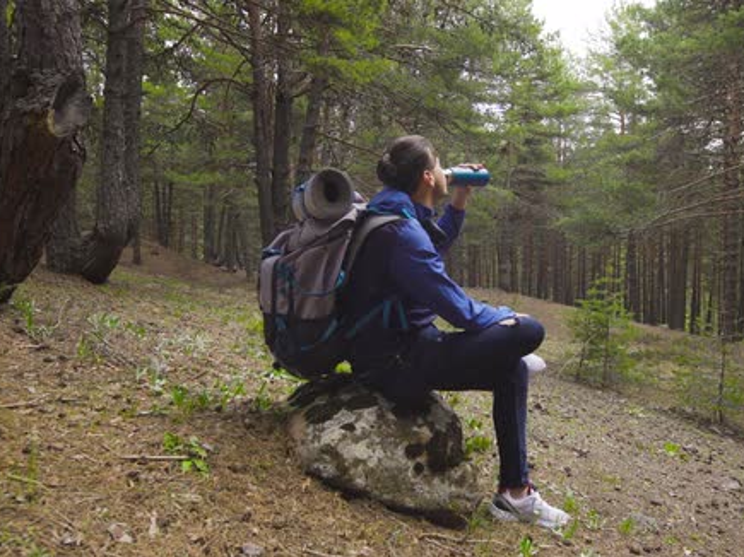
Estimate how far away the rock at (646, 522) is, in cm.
401.2
